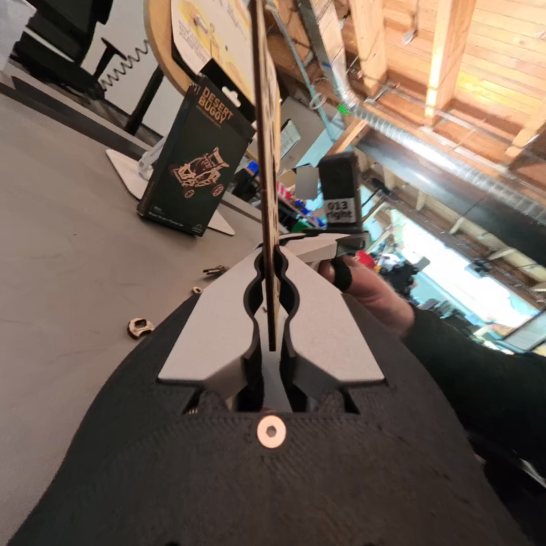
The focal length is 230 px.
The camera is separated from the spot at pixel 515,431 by 0.28m.
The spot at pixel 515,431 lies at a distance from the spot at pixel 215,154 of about 0.52m.
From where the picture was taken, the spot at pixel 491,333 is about 4.96m away.
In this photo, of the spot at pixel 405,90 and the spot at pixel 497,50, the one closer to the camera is the spot at pixel 497,50.
